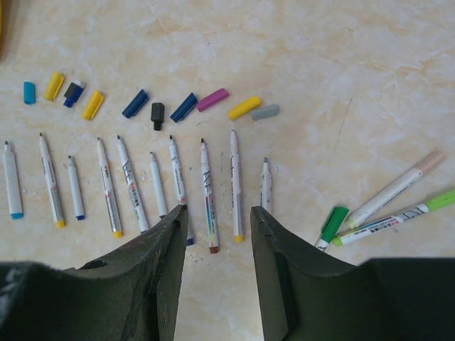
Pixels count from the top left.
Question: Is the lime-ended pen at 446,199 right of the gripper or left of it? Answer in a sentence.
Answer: Measured against the claw, the lime-ended pen at 446,199 lies right.

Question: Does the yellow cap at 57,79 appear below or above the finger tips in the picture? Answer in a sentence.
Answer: In the picture, the yellow cap at 57,79 is above the finger tips.

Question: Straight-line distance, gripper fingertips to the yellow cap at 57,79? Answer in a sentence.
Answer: Measured at the fingertips, my distance to the yellow cap at 57,79 is 36 cm.

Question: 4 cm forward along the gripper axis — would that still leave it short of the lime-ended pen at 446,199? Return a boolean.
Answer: true

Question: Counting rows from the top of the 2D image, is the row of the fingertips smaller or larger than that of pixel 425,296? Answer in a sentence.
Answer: The row number is smaller for the fingertips.

